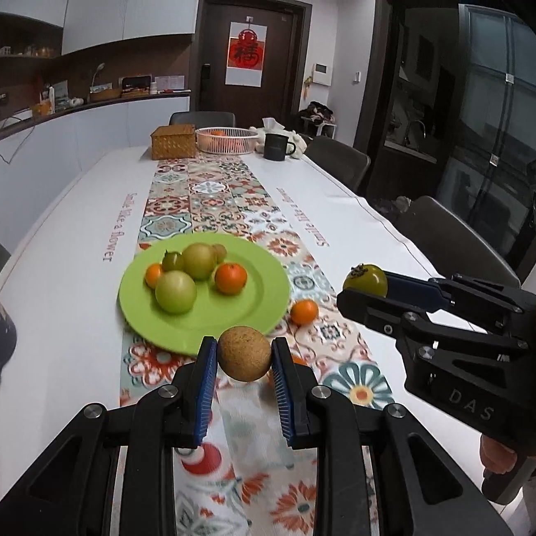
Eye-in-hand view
**In this picture, how far from the camera is the basket at <227, 140>?
A) 22.8 cm B) 82.7 cm C) 53.8 cm D) 35.0 cm**
B

**Can you estimate how wide the brown fruit at <243, 346> actually is? Give it in centimeters.**
2.2 cm.

**Nearer to camera: the brown fruit at <243, 346>, or the black mug at <275, 151>?
A) the brown fruit B) the black mug**
A

